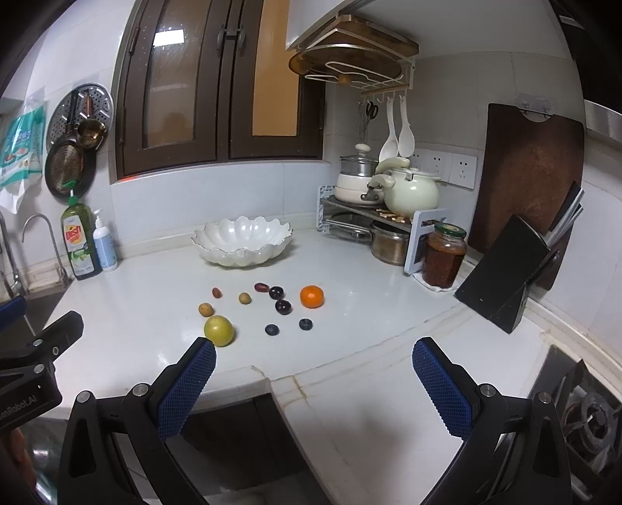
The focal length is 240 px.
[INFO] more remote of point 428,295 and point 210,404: point 428,295
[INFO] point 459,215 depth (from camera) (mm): 569
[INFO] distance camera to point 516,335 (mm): 358
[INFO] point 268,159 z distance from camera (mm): 778
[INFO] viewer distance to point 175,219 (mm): 659
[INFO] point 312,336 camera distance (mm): 377
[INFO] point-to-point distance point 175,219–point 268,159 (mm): 380
